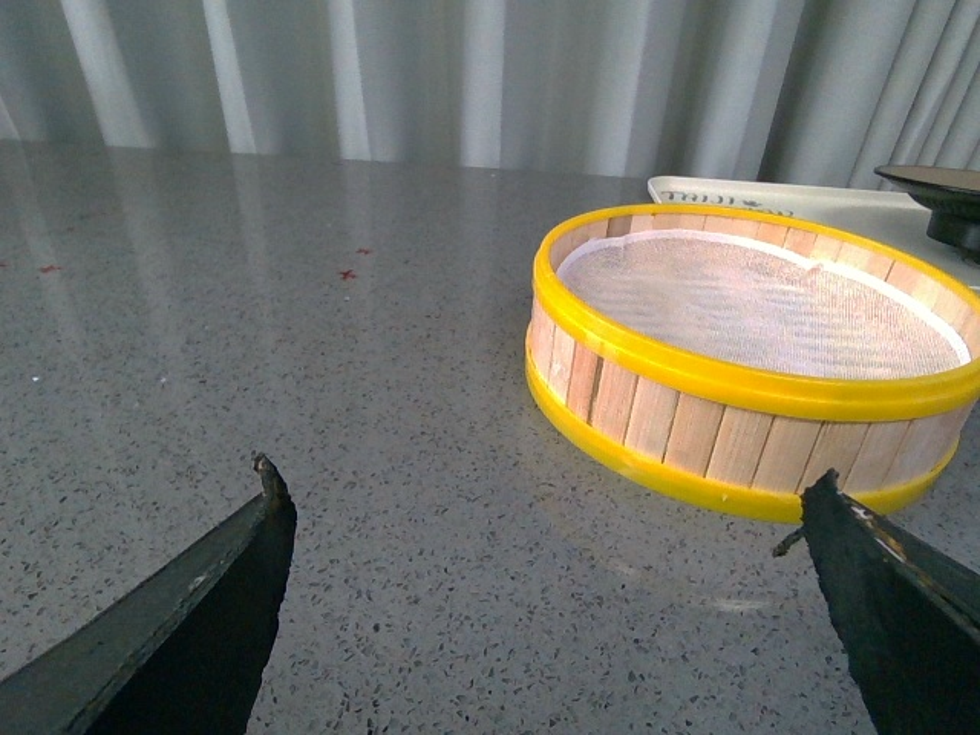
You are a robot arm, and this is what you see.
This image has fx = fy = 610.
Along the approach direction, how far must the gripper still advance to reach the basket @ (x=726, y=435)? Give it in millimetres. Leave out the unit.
113

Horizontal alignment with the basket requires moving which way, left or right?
right

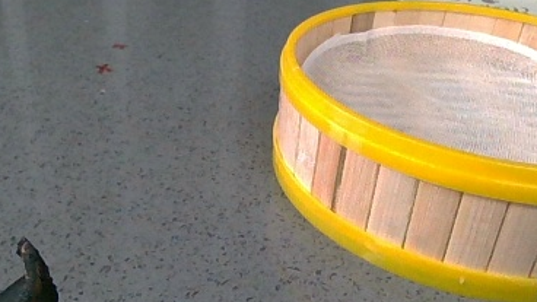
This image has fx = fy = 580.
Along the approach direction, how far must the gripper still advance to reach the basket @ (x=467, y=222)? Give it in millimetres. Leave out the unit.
112

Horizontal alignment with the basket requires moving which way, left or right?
right

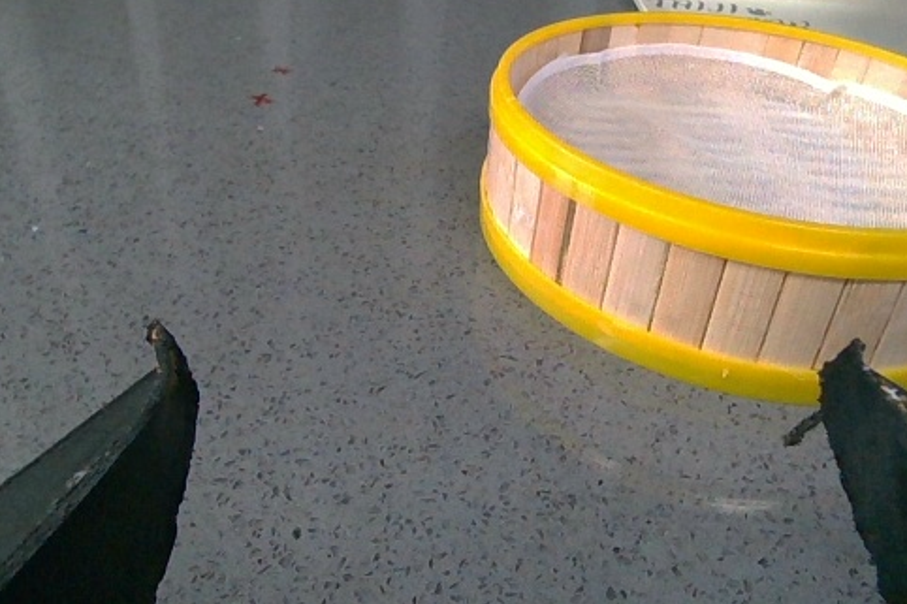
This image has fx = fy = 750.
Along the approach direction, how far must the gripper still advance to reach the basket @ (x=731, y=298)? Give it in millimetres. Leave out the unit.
112

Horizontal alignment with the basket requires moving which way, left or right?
right

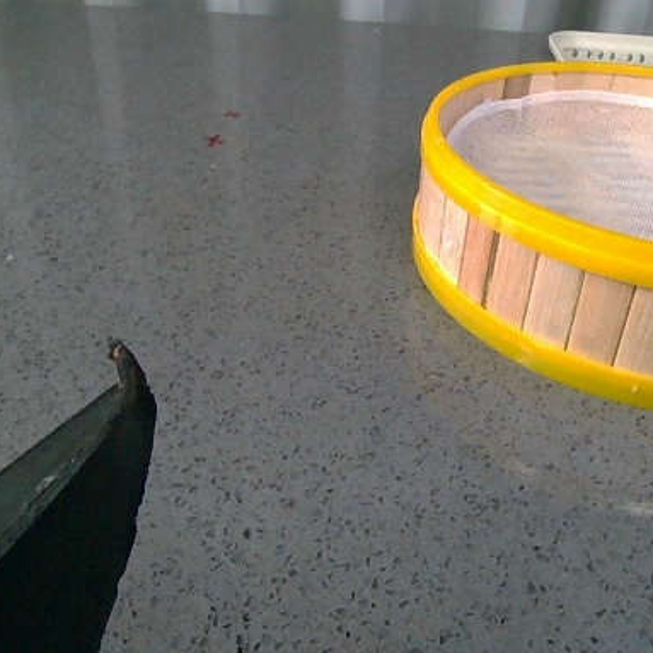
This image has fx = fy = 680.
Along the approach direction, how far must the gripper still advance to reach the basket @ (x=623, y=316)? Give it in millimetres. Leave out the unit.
114

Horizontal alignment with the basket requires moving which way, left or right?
right

